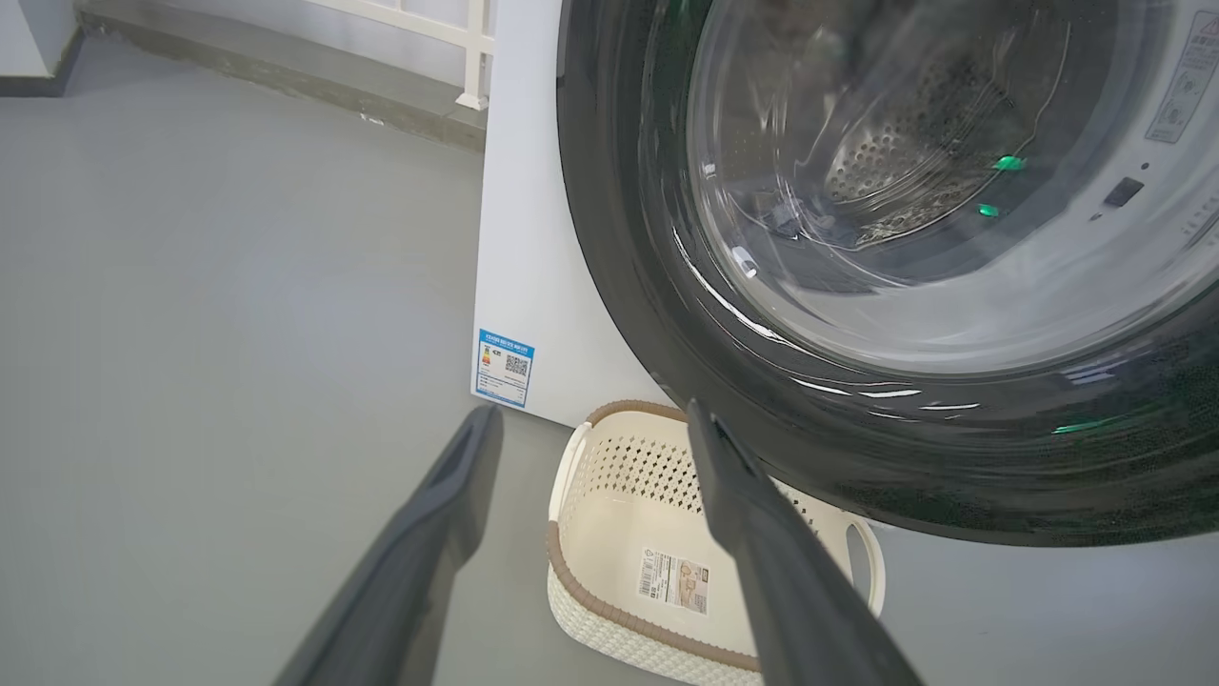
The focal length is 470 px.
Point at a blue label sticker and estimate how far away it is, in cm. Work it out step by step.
Location: (506, 355)
Endpoints: (475, 363), (529, 374)
Size in the image = sqrt((529 - 475)^2 + (374 - 363)^2) = 55 px
Actual size: about 6.6 cm
Distance from the camera = focal length * actual size / size in the image = 470 * 6.6 / 55 = 56.4 cm
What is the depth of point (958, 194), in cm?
35.3
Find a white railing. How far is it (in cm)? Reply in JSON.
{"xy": [471, 39], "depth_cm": 94.5}
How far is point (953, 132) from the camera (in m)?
0.331
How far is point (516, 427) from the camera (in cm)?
58.8
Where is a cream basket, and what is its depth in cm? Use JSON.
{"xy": [624, 496], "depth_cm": 54.7}
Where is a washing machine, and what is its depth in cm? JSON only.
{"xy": [852, 206], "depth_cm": 38.2}
